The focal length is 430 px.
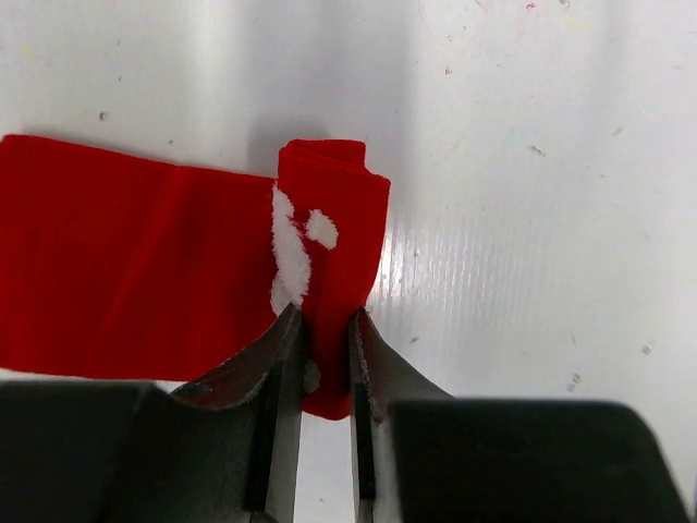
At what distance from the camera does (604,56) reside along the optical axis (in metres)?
0.17

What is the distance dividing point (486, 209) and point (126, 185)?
0.447 feet

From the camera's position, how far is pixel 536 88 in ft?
0.56

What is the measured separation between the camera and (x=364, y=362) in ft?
0.31

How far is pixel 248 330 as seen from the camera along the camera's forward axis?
0.16 metres

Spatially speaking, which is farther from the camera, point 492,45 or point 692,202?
point 692,202

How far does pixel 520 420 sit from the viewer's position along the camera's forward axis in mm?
33

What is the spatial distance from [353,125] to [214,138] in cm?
5.1

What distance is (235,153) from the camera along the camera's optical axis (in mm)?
153

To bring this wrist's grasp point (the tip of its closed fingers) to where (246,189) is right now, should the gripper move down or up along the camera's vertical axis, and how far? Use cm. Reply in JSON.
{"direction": "up", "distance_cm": 4.4}

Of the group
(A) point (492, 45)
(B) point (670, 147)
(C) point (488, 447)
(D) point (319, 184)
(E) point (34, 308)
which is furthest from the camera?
(B) point (670, 147)

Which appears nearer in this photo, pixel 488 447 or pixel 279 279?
pixel 488 447

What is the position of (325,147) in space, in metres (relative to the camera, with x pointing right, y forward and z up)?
(-0.007, 0.131, 0.036)

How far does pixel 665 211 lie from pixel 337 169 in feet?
0.54

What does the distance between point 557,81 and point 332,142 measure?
0.347 feet

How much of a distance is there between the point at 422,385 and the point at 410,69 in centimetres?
12.6

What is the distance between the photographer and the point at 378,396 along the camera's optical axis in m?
0.07

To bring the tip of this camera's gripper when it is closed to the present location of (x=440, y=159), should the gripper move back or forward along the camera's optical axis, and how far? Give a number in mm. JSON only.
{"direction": "forward", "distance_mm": 19}

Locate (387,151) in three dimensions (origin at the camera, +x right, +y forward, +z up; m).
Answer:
(0.015, 0.164, 0.043)

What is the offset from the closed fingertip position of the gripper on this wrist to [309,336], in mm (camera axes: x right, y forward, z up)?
(-6, -17, -5)

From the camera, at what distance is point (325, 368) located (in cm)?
13.3

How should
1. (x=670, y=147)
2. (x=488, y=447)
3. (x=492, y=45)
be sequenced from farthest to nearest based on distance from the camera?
(x=670, y=147)
(x=492, y=45)
(x=488, y=447)

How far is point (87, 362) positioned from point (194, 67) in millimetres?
110

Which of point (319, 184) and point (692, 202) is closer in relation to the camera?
point (319, 184)

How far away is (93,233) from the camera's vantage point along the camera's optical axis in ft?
0.47

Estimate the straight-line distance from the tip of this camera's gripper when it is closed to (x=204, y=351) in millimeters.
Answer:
49

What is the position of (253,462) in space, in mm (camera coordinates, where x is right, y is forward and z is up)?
(-14, 62, -29)
